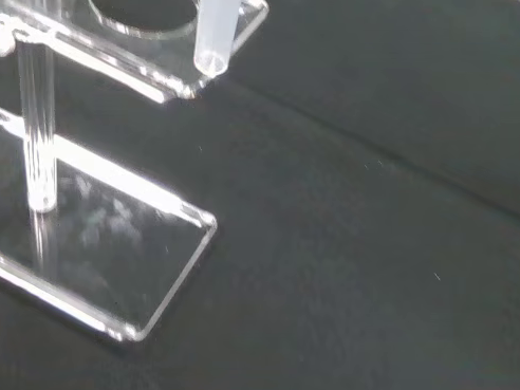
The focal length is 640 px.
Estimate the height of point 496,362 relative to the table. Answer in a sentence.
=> It's 0.000 meters up.
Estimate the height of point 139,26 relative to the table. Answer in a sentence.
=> It's 0.185 meters up.
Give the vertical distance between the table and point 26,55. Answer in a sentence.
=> Its height is 0.130 meters.
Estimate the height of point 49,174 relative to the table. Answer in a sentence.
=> It's 0.036 meters up.
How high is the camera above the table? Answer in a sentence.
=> It's 0.356 meters up.
